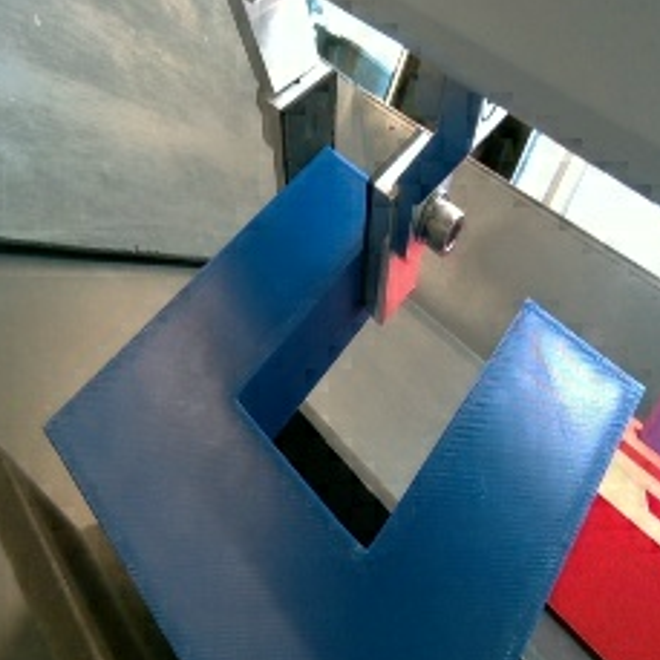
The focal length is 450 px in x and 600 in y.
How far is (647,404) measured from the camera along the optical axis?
0.456 m

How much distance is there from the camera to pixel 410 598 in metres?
0.125

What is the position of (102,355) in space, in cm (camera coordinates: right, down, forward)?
(-10.4, 0.9, 20.3)

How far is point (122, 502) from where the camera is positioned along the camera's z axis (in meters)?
0.139

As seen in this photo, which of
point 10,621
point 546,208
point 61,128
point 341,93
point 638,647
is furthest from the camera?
point 341,93

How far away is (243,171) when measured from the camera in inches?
15.14

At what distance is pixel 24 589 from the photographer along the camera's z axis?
0.081m

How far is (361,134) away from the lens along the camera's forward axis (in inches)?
23.43

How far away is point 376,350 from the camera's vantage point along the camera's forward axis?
0.383 meters

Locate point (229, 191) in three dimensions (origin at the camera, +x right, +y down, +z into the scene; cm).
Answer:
(-8.2, -8.4, 36.4)

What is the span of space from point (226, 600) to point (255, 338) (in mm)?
68

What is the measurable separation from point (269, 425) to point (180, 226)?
0.583ft

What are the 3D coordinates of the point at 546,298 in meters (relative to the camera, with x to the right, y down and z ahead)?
(0.240, -0.026, 0.504)

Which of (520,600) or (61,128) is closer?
(520,600)

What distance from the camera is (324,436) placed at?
0.459ft

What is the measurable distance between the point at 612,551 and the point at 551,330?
0.102 metres

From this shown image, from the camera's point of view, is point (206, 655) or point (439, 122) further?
point (439, 122)

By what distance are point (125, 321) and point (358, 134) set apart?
0.428 m

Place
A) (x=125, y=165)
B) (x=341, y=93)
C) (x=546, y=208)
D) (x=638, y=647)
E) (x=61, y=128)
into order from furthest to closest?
(x=341, y=93) > (x=546, y=208) > (x=125, y=165) > (x=61, y=128) > (x=638, y=647)

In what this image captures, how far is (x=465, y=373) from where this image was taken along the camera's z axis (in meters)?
0.461

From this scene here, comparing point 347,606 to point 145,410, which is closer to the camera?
point 347,606

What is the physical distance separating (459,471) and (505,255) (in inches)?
16.81
